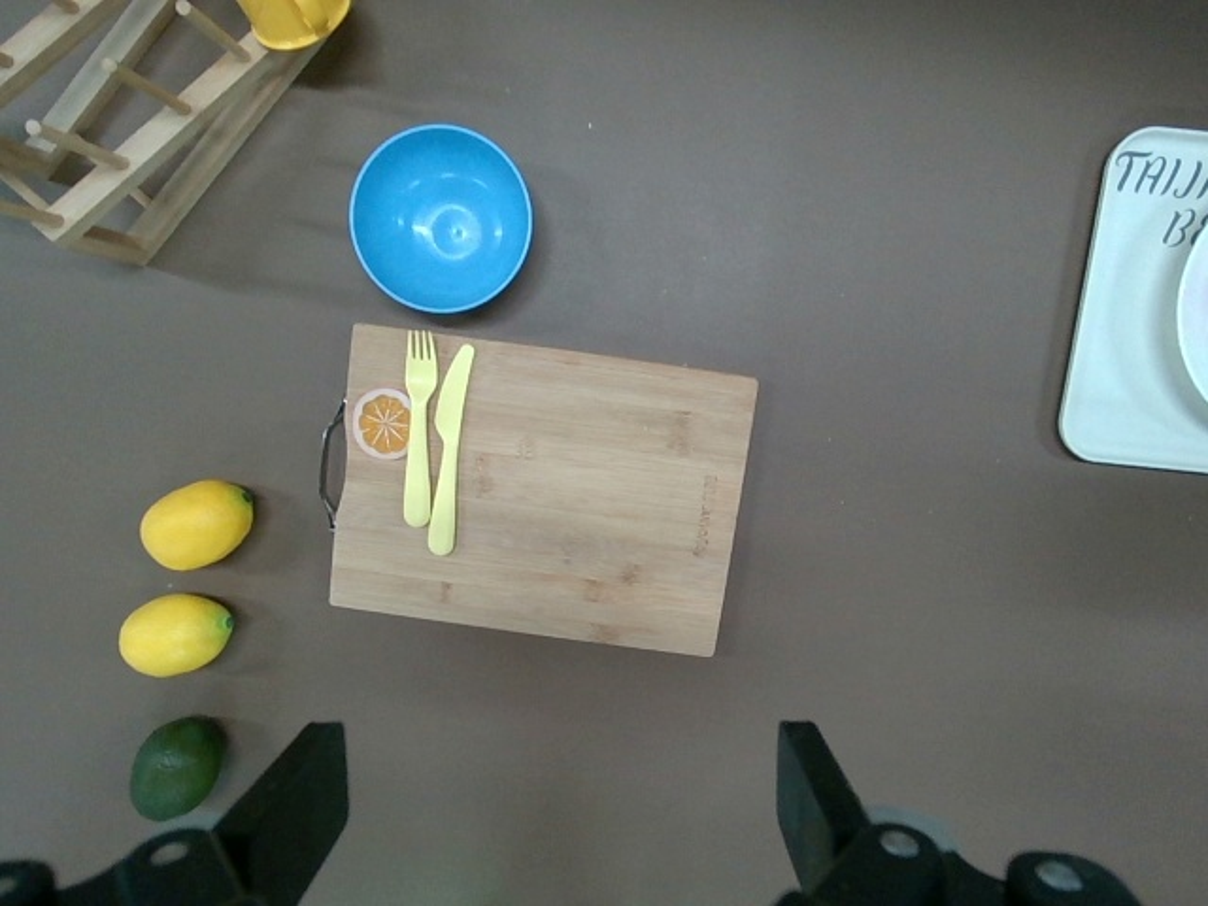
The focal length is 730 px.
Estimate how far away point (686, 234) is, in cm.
58.5
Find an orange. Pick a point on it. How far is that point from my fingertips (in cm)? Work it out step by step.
Where the fingertips would meet: at (564, 737), depth ≈ 16.4 cm
Orange: at (384, 410), depth ≈ 58.8 cm
Forward = object depth − fingertip depth = 58.8 − 16.4 = 42.4 cm
Right of the fingertips ≈ -17.1 cm
Down from the fingertips ≈ -10.3 cm
Total distance = √(forward² + right² + down²) = √(42.4² + (-17.1)² + (-10.3)²) = 46.9 cm
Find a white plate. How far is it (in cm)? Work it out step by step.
Location: (1135, 410)
Edges: (1133, 134), (1133, 465)
Span in the image = 465 − 134 = 331 px
Physical span ≈ 26.5 cm
Depth = focal length × physical span / span in the image = 730 × 26.5 / 331 = 58.4 cm
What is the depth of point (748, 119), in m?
0.573
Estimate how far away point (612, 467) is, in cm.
59.9
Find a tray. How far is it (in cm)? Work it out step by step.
Location: (601, 472)
Edges: (348, 463), (735, 519)
Span in the image = √((735 − 348)² + (519 − 463)²) = 391 px
Physical span ≈ 32.0 cm
Depth = focal length × physical span / span in the image = 730 × 32.0 / 391 = 59.7 cm
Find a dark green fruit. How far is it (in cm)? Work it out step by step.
Location: (178, 763)
Edges: (163, 820), (189, 718)
Span in the image = √((189 − 163)² + (820 − 718)²) = 105 px
Physical span ≈ 8.1 cm
Depth = focal length × physical span / span in the image = 730 × 8.1 / 105 = 56.3 cm
